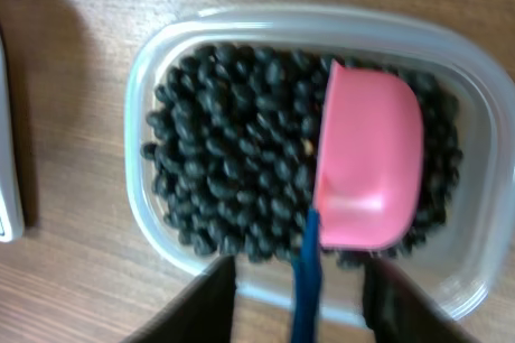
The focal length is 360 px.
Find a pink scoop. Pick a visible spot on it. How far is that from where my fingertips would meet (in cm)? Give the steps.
Where the fingertips would meet: pixel (304, 274), depth ≈ 9.5 cm
Pink scoop: pixel (372, 124), depth ≈ 12.9 cm
Ahead = object depth − fingertip depth = 12.9 − 9.5 = 3.4 cm
Right of the fingertips ≈ 2.4 cm
Down from the fingertips ≈ -4.0 cm
Total distance = √(ahead² + right² + down²) = √(3.4² + 2.4² + (-4.0)²) = 5.8 cm
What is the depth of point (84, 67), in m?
0.26
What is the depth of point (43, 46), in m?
0.26
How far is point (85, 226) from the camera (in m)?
0.28
